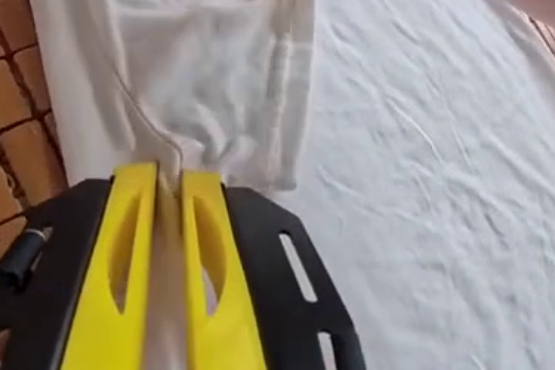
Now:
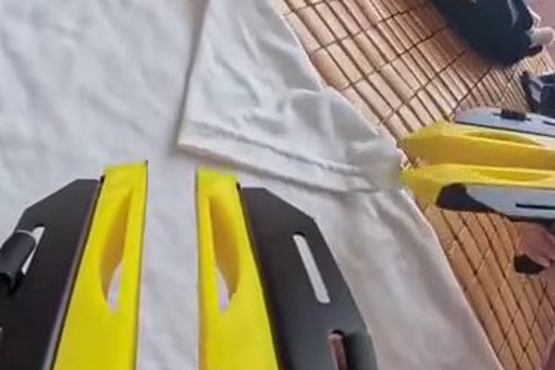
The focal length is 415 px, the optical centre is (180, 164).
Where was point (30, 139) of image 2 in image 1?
out of view
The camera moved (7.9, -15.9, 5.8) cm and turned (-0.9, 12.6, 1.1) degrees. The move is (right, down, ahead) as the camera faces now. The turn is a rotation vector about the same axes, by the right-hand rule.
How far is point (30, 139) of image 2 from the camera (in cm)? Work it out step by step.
In image 1: out of view, so can't triangulate
Estimated depth ≈ 22.4 cm
